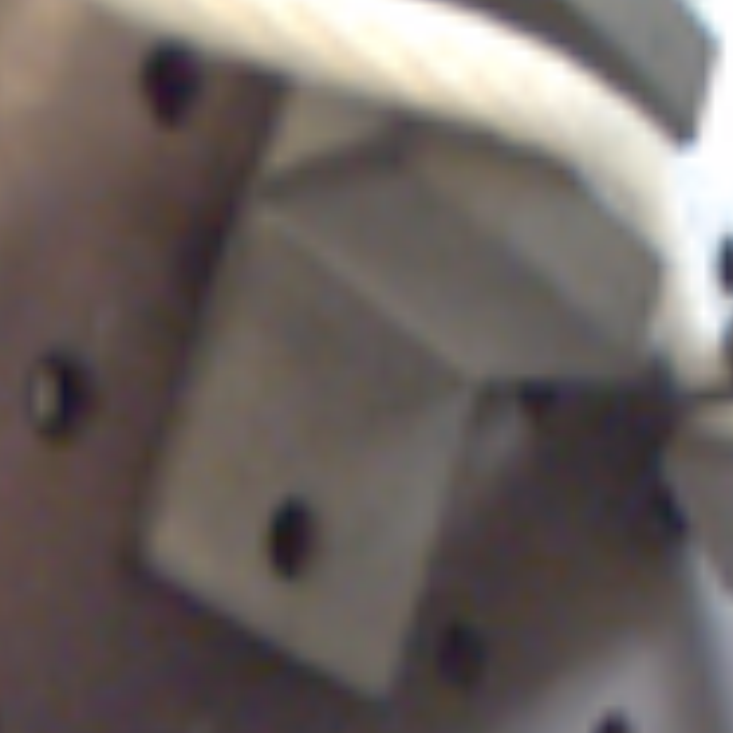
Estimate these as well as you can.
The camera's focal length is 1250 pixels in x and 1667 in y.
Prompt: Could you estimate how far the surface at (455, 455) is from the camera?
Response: Roughly 5.2 in from the viewpoint.

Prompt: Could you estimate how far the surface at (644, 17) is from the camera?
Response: Roughly 4.3 in from the viewpoint.

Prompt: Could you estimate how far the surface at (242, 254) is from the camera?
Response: Roughly 4.6 in from the viewpoint.

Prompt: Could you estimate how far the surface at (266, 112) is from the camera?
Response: Roughly 4.8 in from the viewpoint.

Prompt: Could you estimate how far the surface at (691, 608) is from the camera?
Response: Roughly 6.0 in from the viewpoint.

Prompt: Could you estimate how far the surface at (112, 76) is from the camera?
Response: Roughly 4.4 in from the viewpoint.

